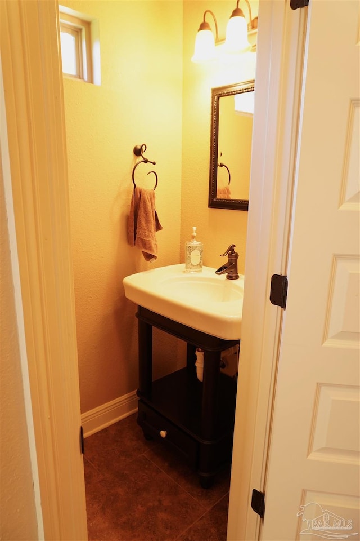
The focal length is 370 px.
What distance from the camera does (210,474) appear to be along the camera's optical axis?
1658mm

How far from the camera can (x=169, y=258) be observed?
2.24m

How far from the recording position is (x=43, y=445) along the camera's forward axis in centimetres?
61

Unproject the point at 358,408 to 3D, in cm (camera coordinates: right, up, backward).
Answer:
(49, -37, -100)

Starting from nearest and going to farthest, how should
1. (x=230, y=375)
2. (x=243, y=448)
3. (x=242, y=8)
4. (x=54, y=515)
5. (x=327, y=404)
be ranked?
(x=54, y=515), (x=327, y=404), (x=243, y=448), (x=242, y=8), (x=230, y=375)

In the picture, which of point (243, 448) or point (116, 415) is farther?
point (116, 415)

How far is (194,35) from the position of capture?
76.6 inches

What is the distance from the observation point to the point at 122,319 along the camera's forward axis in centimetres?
207

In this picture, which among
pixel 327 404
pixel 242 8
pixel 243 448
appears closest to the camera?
pixel 327 404

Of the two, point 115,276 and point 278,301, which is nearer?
point 278,301

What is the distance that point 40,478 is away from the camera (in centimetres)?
62

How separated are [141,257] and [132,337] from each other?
0.47 m

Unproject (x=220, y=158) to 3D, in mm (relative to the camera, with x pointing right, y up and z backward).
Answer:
(212, 592, -1932)

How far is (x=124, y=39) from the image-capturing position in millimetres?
1777

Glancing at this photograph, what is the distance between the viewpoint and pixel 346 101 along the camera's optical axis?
86cm

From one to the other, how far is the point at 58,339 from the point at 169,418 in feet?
4.37

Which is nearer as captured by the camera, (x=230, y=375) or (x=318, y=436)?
(x=318, y=436)

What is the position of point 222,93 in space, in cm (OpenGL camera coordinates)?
(21, 89, -185)

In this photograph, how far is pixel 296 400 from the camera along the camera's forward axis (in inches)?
41.6

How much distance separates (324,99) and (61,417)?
35.3 inches

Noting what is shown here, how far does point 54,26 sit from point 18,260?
13.4 inches

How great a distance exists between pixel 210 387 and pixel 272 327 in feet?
1.91

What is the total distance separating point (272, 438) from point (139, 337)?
0.95 metres
